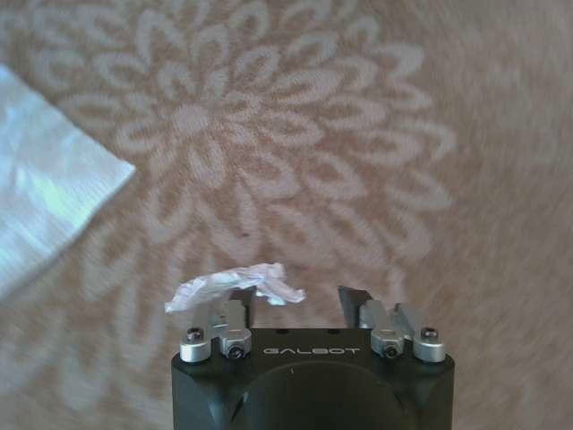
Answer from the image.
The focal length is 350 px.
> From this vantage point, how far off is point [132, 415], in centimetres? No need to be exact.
Somewhere near 23 cm.
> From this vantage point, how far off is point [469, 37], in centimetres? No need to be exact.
Somewhere near 37 cm.
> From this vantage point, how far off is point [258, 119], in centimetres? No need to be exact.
Somewhere near 31 cm.
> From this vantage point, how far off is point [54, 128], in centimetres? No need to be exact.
Somewhere near 29 cm.
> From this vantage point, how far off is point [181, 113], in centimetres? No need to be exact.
Somewhere near 31 cm.
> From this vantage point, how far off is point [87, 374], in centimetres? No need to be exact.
Somewhere near 23 cm.
